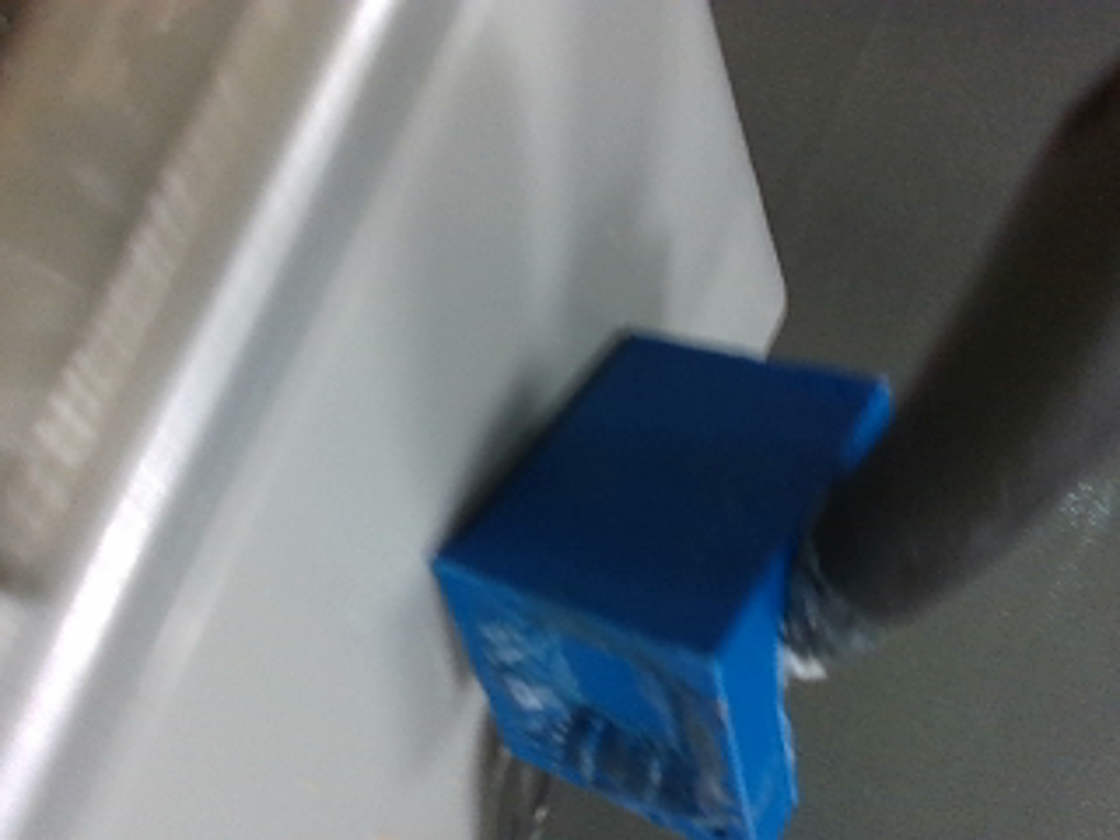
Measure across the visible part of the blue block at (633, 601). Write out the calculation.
Actual size ≈ 6.3 cm
Opposite edges: (589, 789), (695, 347)
Size in pixels = √((695 - 589)² + (789 - 347)²) = 455 px
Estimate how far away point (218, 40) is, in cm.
8.6
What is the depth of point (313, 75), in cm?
8.7
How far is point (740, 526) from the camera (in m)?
0.126
